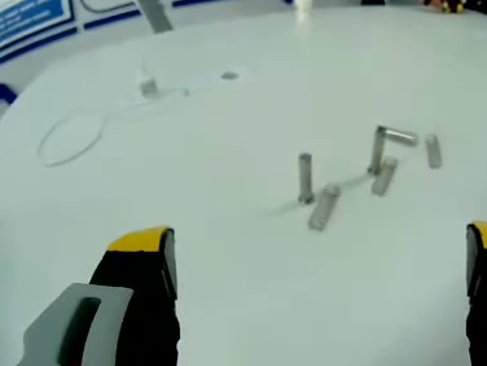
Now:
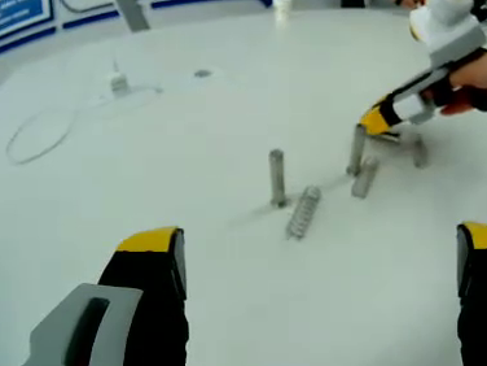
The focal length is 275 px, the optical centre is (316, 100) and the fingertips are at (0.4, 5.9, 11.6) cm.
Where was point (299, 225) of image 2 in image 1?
[319, 221]
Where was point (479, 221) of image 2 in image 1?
out of view
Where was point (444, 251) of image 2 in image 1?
[456, 249]
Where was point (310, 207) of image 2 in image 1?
[330, 203]
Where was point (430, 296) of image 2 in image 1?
[441, 289]
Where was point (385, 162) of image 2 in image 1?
[403, 162]
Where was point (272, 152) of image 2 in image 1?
[301, 155]
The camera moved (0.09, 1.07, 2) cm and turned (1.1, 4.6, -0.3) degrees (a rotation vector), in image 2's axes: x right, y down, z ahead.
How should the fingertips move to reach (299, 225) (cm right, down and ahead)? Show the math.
In image 1: (319, 221)
Lens distortion: small
Corrected for the turn = (319, 221) rotated by (-1.1, -4.6, 0.3) degrees = (296, 228)
Disparity in x = 296 - 299 = -3 px, too small to triangulate
Estimated depth ≈ 21.5 cm
Right of the camera ≈ -1.4 cm
Down from the camera ≈ 10.6 cm
Offset = (right, down, depth) - fingertips = (-1.4, 10.6, 21.5) - (0.4, 5.9, 11.6) = (-1.8, 4.7, 9.9) cm
Between the fingers? no
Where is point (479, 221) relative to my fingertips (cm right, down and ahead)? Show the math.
In image 1: out of view, so can't triangulate
Estimated depth ≈ 21.5 cm
Right of the camera ≈ 16.0 cm
Down from the camera ≈ 11.8 cm
Offset = (right, down, depth) - fingertips = (16.0, 11.8, 21.5) - (0.4, 5.9, 11.6) = (15.6, 5.9, 9.9) cm
Between the fingers? no
